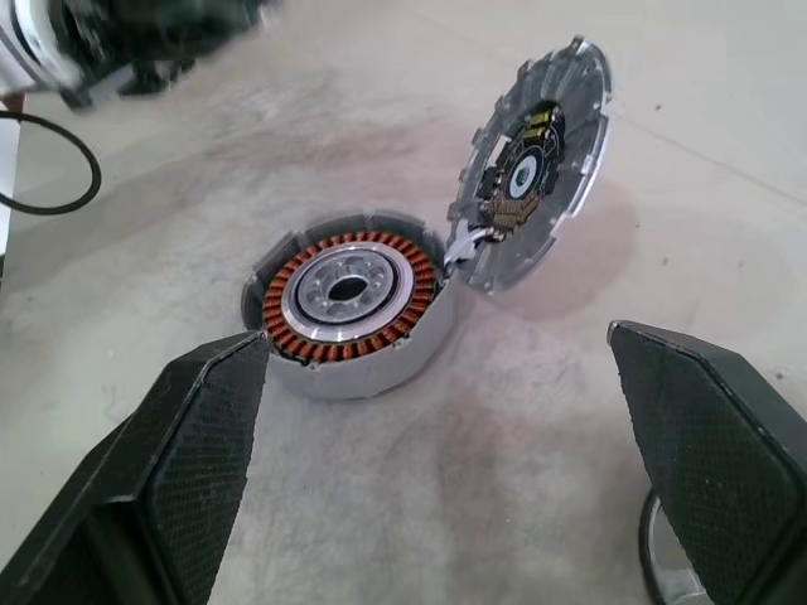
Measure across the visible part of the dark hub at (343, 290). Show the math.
Real span ≈ 1.8 cm
Opposite edges: (329, 298), (364, 280)
Span in pixels = √((364 − 329)² + (298 − 280)²) = 39 px
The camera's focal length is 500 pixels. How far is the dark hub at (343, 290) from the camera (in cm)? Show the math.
Distance = focal length × real span / span in pixels = 500 × 1.8 / 39 = 23.1 cm
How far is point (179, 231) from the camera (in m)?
0.324
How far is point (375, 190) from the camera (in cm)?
31.3
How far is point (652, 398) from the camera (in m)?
0.086
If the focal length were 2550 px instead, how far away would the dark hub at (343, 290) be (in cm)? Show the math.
Distance = focal length × real span / span in pixels = 2550 × 1.8 / 39 = 117.7 cm
